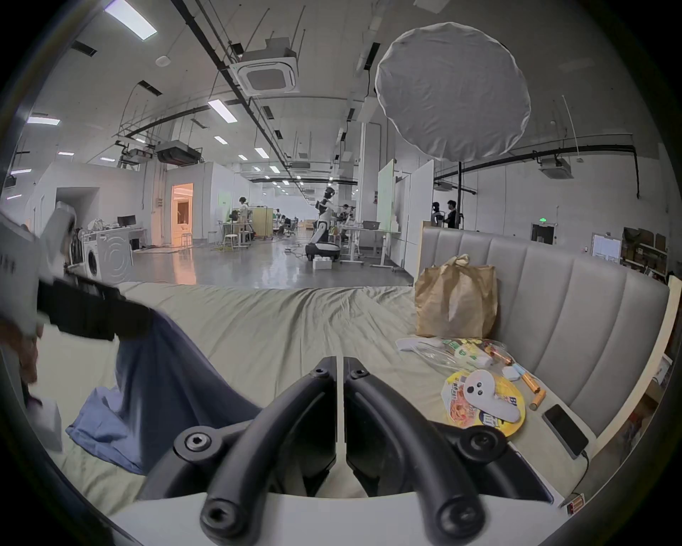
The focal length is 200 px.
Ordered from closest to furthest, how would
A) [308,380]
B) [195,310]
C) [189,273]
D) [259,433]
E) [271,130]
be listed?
[259,433] < [308,380] < [195,310] < [189,273] < [271,130]

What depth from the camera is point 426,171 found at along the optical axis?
96.20 inches

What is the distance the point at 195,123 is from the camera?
13.771 ft

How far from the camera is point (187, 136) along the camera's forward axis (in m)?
4.405

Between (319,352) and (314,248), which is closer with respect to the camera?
(319,352)

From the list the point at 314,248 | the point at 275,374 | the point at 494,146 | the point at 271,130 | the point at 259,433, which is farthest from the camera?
the point at 271,130

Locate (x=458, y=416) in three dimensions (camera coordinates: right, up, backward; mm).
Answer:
(202, -246, -253)

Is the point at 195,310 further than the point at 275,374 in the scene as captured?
Yes

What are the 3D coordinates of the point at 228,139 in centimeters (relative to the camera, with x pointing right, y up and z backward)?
(-411.2, 486.5, -555.3)

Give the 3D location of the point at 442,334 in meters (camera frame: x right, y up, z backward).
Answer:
(0.307, -0.185, -0.549)

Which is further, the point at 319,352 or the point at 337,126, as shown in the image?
the point at 337,126

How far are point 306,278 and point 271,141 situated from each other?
18.321ft

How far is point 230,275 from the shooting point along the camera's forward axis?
2.977m

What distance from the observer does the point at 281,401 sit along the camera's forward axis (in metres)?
0.064

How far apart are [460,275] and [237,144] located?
825.3 centimetres

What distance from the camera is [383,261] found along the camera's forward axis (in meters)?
3.876

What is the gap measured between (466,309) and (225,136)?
325.31 inches

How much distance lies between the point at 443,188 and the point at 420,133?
27.376 ft

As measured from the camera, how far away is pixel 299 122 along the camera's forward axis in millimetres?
5579

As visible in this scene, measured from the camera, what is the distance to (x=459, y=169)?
1157 millimetres

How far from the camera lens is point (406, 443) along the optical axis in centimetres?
4.5

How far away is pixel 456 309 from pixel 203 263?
4.505 m

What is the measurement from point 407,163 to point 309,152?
148.09 inches
